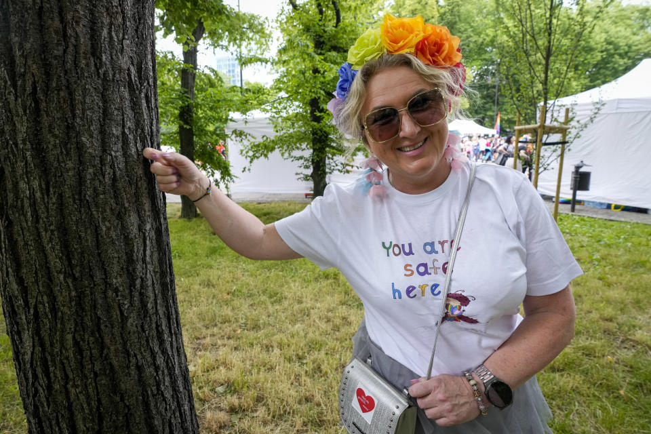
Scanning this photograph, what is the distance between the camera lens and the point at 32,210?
1.24 metres

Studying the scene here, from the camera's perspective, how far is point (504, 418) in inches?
56.2

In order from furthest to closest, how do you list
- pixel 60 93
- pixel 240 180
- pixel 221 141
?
pixel 240 180, pixel 221 141, pixel 60 93

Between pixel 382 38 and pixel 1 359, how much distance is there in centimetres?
374

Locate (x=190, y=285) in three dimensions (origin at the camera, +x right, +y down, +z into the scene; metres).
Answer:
(-1.66, 0.85, 4.78)

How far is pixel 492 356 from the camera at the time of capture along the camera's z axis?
1.36 meters

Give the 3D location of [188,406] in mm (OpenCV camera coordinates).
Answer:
(-603, 836, 1711)

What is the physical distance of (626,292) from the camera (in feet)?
14.4

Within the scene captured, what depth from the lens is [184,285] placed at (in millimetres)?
4812

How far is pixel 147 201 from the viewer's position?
1.39 meters

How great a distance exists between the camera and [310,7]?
8984mm

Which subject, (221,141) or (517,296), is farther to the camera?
(221,141)

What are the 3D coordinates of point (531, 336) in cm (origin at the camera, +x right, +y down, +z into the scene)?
(73, 42, 137)

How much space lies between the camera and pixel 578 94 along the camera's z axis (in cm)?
1003

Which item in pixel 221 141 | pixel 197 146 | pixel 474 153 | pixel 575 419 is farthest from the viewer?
pixel 474 153

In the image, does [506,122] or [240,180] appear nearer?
[240,180]

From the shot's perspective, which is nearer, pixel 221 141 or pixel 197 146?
pixel 197 146

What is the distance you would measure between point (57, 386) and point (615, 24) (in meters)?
34.7

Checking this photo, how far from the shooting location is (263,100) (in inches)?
342

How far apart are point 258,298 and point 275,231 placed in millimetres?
2993

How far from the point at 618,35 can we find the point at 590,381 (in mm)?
32844

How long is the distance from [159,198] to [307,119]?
310 inches

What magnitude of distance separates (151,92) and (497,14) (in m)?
6.59
